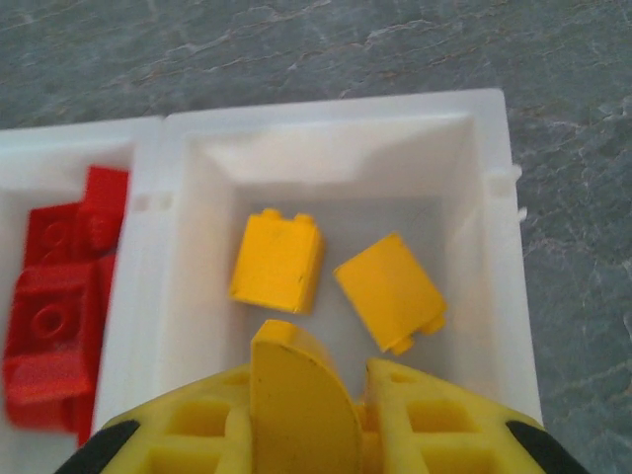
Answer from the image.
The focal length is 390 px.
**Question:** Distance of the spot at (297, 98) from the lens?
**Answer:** Estimated at 0.23 meters.

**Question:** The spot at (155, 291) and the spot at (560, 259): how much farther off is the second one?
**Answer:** The spot at (560, 259) sits 0.06 meters further back.

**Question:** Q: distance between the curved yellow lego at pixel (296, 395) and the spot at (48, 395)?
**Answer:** The distance is about 0.15 meters.

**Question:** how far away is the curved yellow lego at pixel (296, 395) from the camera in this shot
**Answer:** Its depth is about 0.07 meters.

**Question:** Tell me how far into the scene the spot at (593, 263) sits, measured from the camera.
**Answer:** Roughly 0.18 meters.

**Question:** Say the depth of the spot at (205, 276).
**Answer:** Depth: 0.15 meters.

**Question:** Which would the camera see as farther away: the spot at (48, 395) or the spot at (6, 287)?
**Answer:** The farther one is the spot at (6, 287).

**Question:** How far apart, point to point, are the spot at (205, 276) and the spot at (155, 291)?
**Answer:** Roughly 0.03 meters.

